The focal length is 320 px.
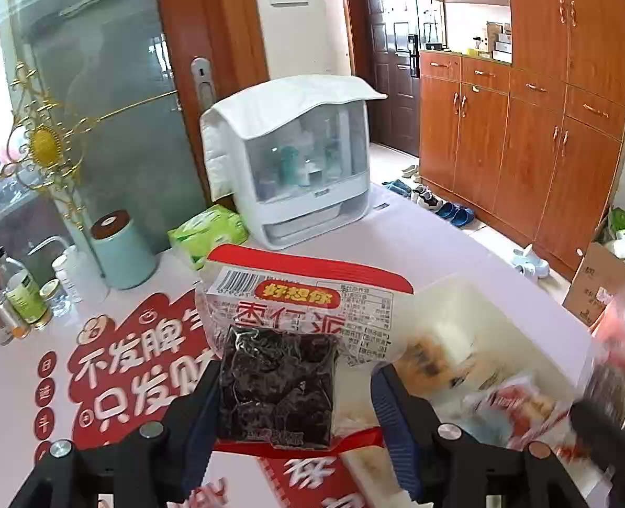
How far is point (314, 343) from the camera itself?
104 mm

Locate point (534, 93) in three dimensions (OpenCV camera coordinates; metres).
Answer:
(1.162, -0.872, 1.233)

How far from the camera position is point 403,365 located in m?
0.344

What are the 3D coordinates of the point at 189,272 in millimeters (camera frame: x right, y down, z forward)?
(-240, 33, 596)

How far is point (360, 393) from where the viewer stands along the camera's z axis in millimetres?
108

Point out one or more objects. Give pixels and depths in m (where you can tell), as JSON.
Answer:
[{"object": "mint canister", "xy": [124, 245], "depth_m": 0.531}, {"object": "white covered rack", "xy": [298, 162], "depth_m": 0.551}, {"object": "white plastic bin", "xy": [457, 309], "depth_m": 0.411}, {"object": "table", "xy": [15, 393]}, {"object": "green tissue pack", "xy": [209, 230], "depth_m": 0.594}]

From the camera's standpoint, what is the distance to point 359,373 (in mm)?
108

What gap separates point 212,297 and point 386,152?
3.210 meters

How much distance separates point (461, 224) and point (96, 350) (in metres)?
2.014

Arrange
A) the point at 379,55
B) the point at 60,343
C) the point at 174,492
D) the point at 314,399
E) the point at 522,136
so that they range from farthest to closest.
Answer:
the point at 379,55 > the point at 522,136 > the point at 60,343 > the point at 314,399 > the point at 174,492

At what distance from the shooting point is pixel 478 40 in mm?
1429

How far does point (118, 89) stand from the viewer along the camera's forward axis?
489 millimetres

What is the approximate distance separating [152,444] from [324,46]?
2.518 feet

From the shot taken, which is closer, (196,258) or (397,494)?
(397,494)

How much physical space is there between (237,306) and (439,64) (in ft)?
7.157

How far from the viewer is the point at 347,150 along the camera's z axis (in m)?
0.580

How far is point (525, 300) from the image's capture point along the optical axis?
0.455m

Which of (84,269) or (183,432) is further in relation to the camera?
(84,269)
